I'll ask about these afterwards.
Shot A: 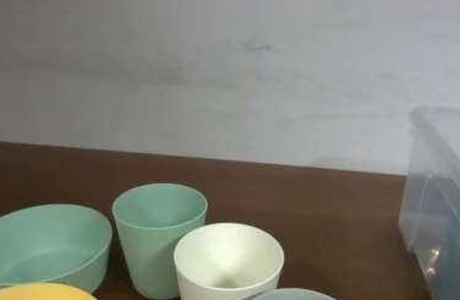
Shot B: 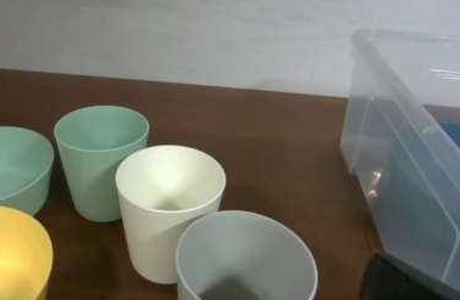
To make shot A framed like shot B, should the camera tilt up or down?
down
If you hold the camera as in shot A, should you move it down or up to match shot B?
down
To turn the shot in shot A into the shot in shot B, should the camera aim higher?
no
